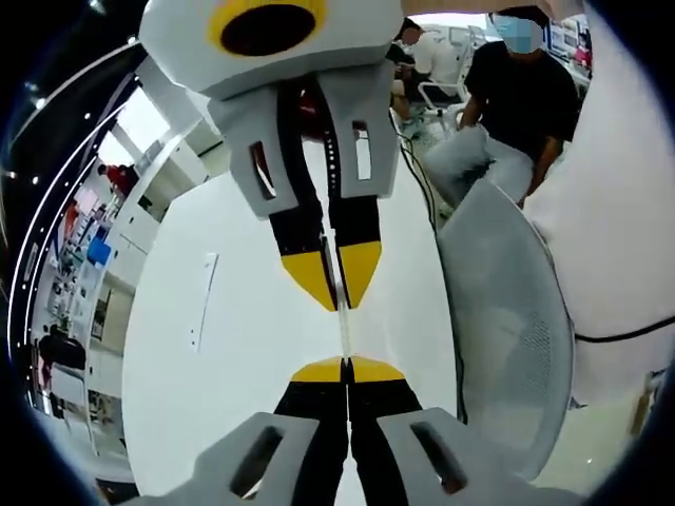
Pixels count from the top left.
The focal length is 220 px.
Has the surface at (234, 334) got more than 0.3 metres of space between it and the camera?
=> yes
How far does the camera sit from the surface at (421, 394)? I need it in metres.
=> 0.289 metres
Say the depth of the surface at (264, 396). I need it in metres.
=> 0.351 metres
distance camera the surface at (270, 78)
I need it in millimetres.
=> 66 millimetres
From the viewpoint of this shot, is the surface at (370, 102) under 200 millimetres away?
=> yes
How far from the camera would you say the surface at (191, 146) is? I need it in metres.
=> 3.020 metres
